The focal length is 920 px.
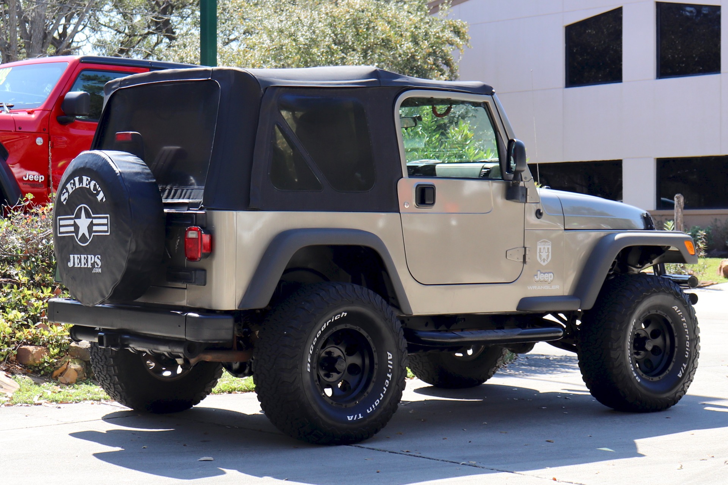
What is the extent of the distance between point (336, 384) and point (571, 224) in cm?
219

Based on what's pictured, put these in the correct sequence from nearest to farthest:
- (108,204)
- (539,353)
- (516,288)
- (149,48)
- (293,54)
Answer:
(108,204), (516,288), (539,353), (293,54), (149,48)

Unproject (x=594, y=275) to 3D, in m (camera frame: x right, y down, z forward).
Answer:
(1.63, 0.23, 6.54)

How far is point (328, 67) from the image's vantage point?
5.87m

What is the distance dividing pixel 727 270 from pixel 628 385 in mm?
12596

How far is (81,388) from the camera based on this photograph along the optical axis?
23.5 feet

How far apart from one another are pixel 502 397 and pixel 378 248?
2.51 meters

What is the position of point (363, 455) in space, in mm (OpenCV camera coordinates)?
(-1, 1212, 5254)

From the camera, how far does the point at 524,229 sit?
631cm

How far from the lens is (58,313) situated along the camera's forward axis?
579cm

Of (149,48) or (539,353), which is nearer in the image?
(539,353)

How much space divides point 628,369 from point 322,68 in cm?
301

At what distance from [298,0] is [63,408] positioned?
18806 mm

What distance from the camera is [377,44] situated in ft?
58.8

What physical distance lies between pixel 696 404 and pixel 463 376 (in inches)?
72.4

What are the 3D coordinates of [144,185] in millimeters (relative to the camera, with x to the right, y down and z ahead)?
(-1218, -319, 5125)

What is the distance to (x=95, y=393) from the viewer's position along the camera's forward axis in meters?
7.01

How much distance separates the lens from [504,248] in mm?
6203

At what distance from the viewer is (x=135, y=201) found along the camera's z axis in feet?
16.5

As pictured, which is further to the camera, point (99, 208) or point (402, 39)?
point (402, 39)

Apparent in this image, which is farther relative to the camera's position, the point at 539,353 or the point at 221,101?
the point at 539,353

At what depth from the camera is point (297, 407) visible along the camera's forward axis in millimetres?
5172

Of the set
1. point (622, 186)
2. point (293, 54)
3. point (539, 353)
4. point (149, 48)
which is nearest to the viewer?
point (539, 353)
